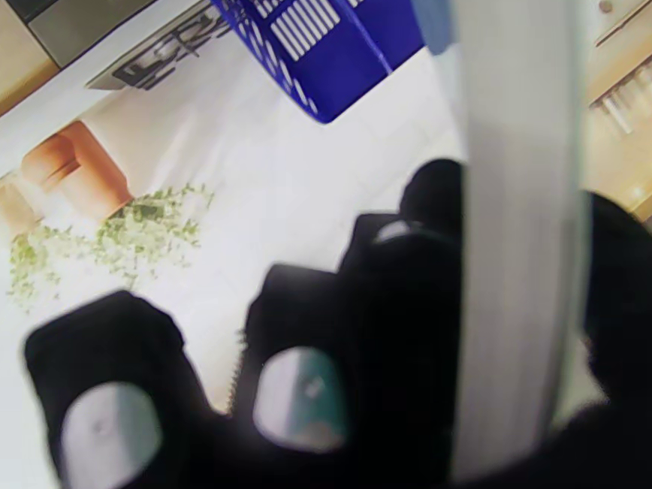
Query: Could you estimate how far the surface at (5,486) is from the camera in meters? Number only.
Result: 0.455
Query: 1 meter — is the surface at (201,329) closer than that to the camera?
Result: yes
Query: Estimate how far from the lens the surface at (19,409) is. (Unit: meters) Number only.
Result: 0.467
Query: How far into the scene is the surface at (258,179), counting from the camera in meters? Number only.
Result: 0.550
Query: Guess how far the surface at (209,32) is from the lens. (Unit: meters) Number only.
Result: 0.530
Query: Please tell me the depth of the surface at (231,282) as seen from the camera. (Unit: meters) Number only.
Result: 0.549
